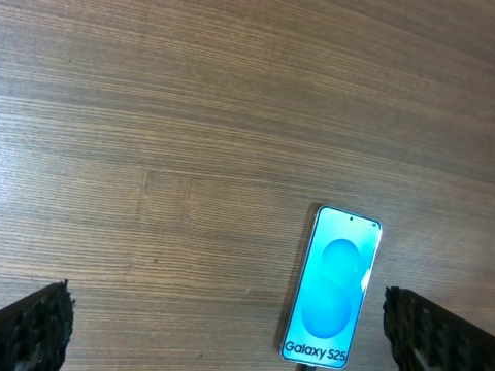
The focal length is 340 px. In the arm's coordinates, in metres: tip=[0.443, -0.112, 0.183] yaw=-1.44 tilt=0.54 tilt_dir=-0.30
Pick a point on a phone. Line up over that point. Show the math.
Phone: pixel (344, 238)
Going straight down, the gripper lands at: (177, 231)
Gap right in the image: about 0.156 m
Gap up in the image: about -0.008 m
Image right, in the arm's axes = (cos(yaw), sin(yaw)) = (cos(-1.44), sin(-1.44)) = (0.130, -0.991)
Image up, in the arm's axes = (-sin(yaw), cos(yaw)) = (0.991, 0.130)
Move = gap right * image right + gap up * image up = 0.156 * (0.130, -0.991) + (-0.008) * (0.991, 0.130) = (0.012, -0.156) m
Goal = tip + move = (0.443, -0.112) + (0.012, -0.156) = (0.455, -0.268) m
Length of the move = sqrt(0.012^2 + (-0.156)^2) = 0.156 m
Lined up before the move (within 0.02 m)? 0.156 >= 0.02, so no
